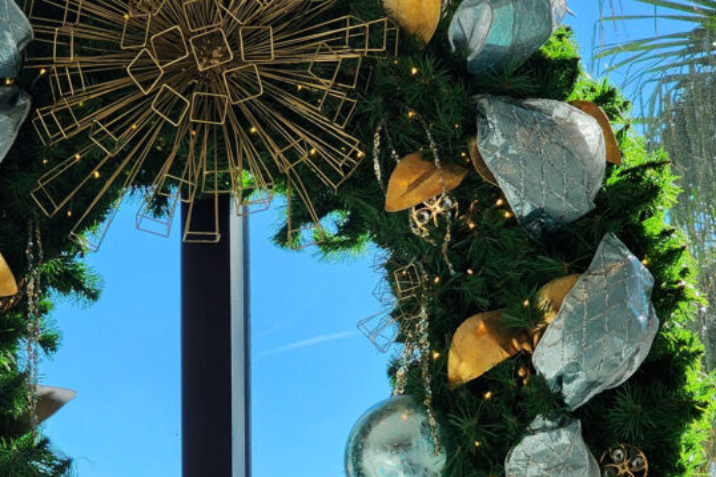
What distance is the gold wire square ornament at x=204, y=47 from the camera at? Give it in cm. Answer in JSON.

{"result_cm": 267}

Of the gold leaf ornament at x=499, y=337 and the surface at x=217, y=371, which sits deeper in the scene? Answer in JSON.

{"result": "surface at x=217, y=371"}

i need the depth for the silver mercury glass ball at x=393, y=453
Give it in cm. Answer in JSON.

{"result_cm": 250}

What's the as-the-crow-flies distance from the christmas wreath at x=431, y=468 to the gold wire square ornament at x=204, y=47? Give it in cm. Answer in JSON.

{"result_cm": 68}

